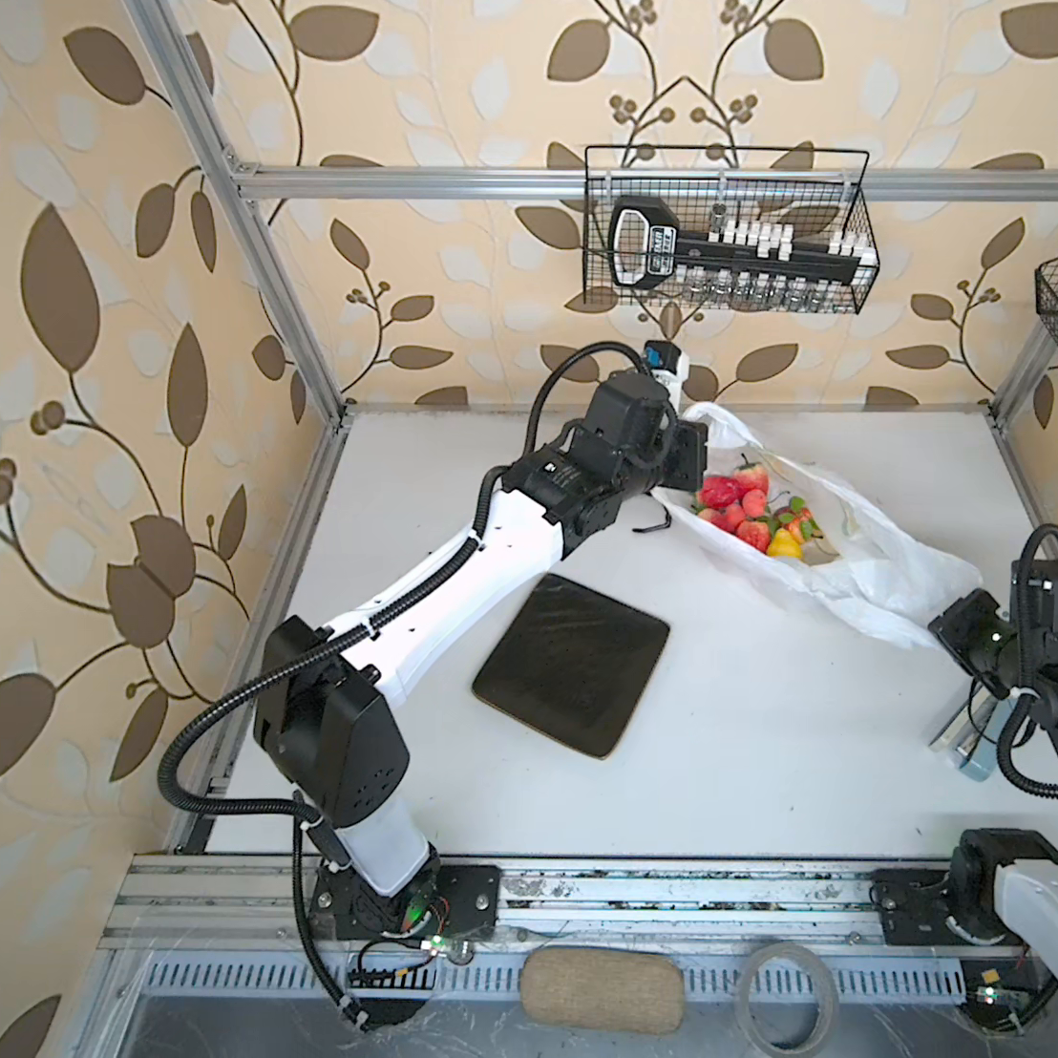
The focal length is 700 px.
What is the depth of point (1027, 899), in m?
0.605
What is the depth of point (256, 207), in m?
0.976
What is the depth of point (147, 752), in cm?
81.3
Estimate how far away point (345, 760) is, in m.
0.437
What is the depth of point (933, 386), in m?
1.231
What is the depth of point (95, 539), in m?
0.724
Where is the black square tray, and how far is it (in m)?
(575, 665), 0.928 m
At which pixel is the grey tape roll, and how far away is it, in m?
(827, 988), 0.703 m
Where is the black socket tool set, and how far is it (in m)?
(649, 250), 0.862 m
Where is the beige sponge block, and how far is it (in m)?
(600, 988), 0.674 m
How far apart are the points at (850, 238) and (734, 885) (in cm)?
74.7
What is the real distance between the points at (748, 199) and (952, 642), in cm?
60.7
